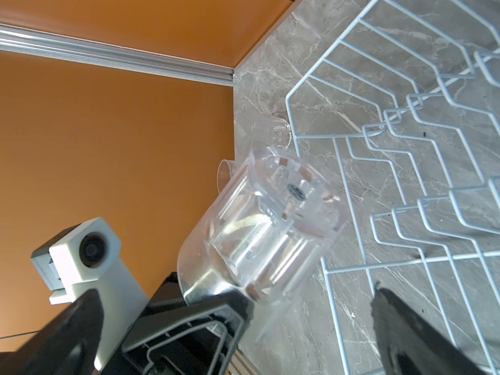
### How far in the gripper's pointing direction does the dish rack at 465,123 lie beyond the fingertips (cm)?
18.6

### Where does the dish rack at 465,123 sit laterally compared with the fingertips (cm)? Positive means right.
23.0

